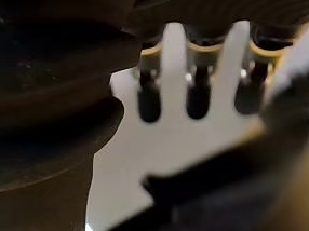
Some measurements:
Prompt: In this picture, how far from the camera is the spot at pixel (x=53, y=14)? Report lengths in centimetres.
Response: 5 centimetres

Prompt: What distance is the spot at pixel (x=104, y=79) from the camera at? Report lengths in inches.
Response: 3 inches

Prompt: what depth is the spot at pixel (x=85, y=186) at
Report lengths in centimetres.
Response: 7 centimetres

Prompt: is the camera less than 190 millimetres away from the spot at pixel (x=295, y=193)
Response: yes

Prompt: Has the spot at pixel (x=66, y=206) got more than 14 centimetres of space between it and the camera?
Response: no

